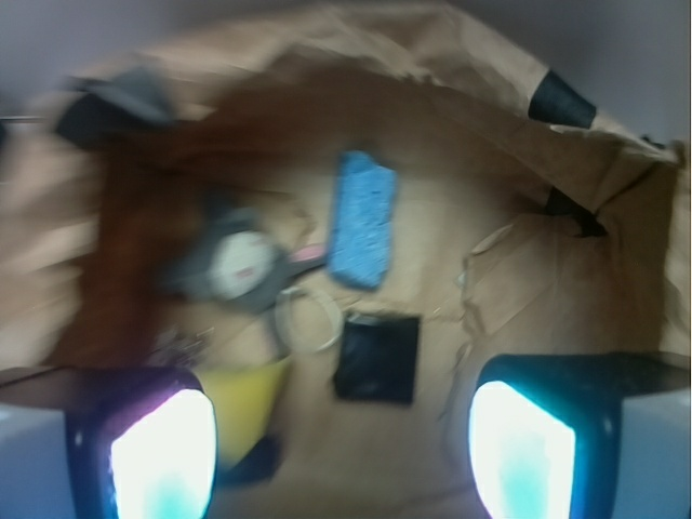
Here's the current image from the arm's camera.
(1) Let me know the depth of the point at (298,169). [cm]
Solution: 21.3 centimeters
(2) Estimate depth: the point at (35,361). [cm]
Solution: 9.1 centimeters
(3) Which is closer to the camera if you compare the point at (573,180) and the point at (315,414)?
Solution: the point at (573,180)
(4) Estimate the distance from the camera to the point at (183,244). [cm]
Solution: 20.7 centimeters
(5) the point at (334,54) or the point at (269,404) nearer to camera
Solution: the point at (334,54)
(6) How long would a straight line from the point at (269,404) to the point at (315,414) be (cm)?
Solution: 4.2 centimeters
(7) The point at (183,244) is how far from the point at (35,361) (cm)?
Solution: 12.2 centimeters
